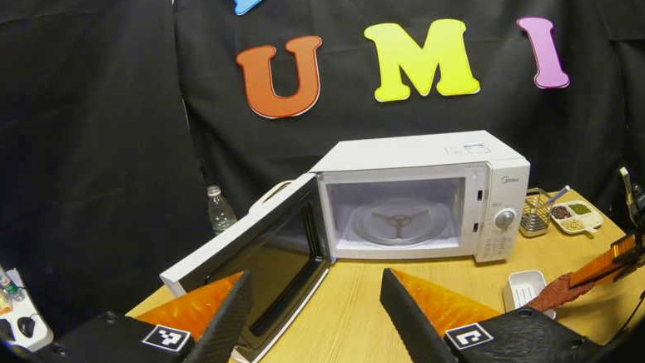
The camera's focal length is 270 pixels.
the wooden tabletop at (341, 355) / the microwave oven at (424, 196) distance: 18.4 inches
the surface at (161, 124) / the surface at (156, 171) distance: 7.3 inches
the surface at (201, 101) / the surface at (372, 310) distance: 34.5 inches
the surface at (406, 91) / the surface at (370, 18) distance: 11.7 inches
